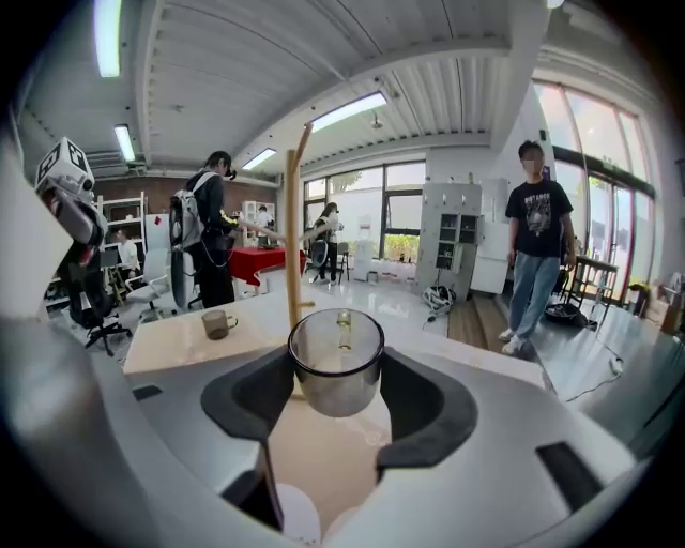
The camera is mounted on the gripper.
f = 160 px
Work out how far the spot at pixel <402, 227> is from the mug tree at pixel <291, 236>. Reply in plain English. They're about 3.38 m apart.
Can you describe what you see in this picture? A gripper holds a clear, tinted cup above a table with a wooden stand and another cup on it, in a bright workshop-like room with several people in the background.
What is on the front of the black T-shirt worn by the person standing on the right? A pale printed graphic
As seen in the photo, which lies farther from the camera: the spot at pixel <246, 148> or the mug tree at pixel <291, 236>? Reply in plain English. The spot at pixel <246, 148> is further away.
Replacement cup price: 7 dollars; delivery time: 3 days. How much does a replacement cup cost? A replacement cup costs 7 dollars.
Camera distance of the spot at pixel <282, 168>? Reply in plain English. Roughly 4.03 m.
